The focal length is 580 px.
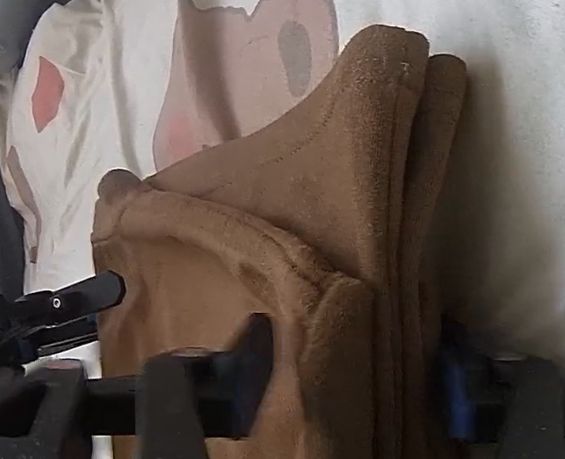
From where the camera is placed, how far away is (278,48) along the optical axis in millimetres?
239

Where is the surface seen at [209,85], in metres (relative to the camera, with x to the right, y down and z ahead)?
(-0.038, -0.071, 0.287)

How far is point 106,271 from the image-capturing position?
271 millimetres

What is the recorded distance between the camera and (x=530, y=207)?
126mm

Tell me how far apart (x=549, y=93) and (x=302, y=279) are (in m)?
0.071

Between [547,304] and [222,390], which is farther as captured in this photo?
[547,304]

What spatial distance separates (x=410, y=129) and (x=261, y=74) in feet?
0.459

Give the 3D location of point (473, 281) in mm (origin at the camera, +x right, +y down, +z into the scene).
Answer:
(46, 13, 138)

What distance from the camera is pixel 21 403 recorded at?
0.080 meters

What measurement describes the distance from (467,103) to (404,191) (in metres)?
0.042

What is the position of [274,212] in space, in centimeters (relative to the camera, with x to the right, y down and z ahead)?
(-0.2, -0.4, 15.6)

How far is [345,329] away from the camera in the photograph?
0.354 feet

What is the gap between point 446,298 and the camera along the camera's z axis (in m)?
0.145

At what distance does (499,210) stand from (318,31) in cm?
11.4

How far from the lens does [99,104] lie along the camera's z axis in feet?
1.656

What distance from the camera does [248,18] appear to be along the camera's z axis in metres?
0.266

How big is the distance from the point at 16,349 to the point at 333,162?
262 millimetres

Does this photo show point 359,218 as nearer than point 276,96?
Yes

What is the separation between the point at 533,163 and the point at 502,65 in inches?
1.12

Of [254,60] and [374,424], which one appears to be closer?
[374,424]

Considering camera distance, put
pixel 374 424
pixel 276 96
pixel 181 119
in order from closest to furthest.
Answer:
pixel 374 424 < pixel 276 96 < pixel 181 119

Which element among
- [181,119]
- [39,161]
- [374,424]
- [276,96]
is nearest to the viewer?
[374,424]

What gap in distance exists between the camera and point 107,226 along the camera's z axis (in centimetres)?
27.0
